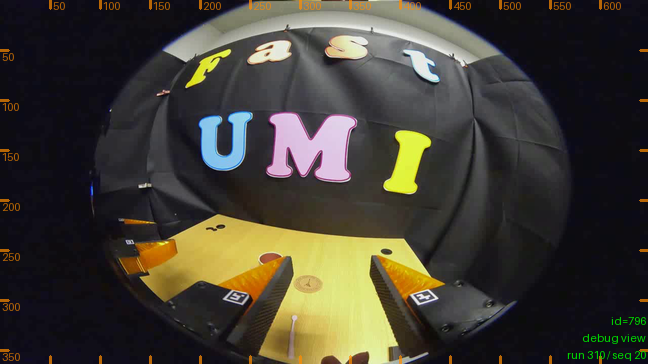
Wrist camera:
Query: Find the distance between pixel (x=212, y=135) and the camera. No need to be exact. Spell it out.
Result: sixty-two centimetres
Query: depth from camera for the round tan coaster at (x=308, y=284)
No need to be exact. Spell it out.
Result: forty-one centimetres
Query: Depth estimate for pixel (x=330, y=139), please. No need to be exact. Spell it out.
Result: sixty-three centimetres
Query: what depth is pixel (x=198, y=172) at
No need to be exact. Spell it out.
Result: seventy centimetres
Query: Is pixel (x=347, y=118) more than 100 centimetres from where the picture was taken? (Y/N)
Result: N
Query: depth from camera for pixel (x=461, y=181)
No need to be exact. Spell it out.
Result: sixty-one centimetres
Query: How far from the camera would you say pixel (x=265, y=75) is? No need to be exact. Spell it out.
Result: fifty-four centimetres
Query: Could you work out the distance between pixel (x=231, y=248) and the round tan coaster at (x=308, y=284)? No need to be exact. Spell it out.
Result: thirty-seven centimetres
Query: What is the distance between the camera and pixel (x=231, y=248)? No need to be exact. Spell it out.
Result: fifty-five centimetres
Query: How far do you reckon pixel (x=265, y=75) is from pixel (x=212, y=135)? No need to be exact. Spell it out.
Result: forty-two centimetres
